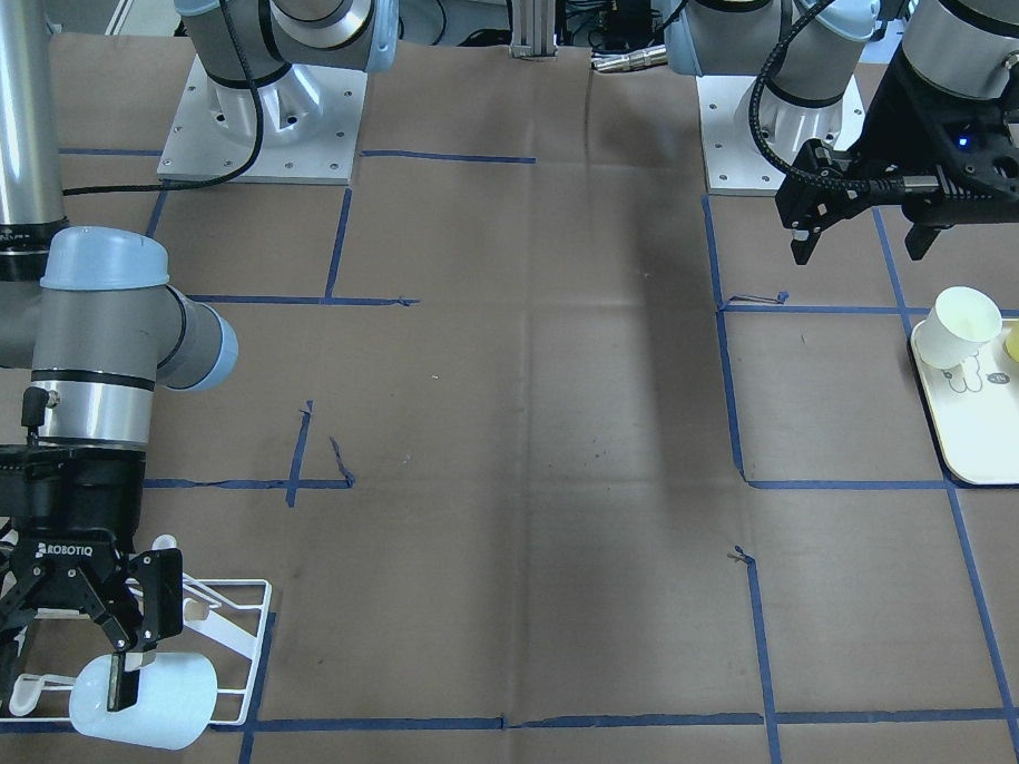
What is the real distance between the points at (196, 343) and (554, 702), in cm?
45.6
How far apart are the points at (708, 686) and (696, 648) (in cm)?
3.7
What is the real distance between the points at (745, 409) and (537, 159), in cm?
46.6
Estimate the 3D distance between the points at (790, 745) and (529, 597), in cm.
28.7
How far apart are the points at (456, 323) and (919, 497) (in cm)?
57.5
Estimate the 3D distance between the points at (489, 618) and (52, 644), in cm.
41.6
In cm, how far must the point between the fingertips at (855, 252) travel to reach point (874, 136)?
12.7
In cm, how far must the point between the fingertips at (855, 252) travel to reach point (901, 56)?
17.5
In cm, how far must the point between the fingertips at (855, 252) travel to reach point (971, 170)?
18.2
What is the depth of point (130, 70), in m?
1.146
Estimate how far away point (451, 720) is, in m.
0.734
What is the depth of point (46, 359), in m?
0.514
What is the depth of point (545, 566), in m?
0.807
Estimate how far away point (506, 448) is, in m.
0.871
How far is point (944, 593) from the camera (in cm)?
81.6
